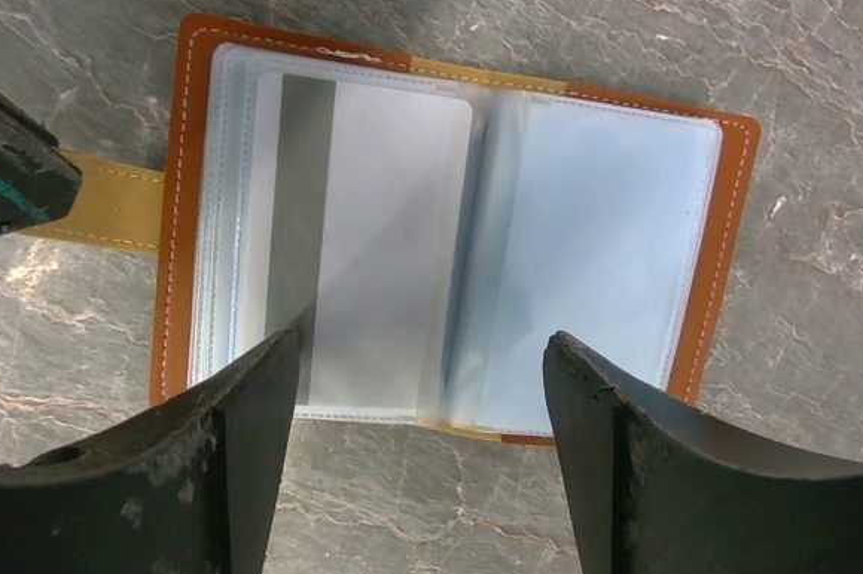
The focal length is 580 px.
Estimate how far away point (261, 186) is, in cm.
14.9
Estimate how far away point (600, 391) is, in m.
0.10
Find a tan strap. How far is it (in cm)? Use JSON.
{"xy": [118, 208], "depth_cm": 15.0}
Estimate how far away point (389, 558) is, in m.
0.19
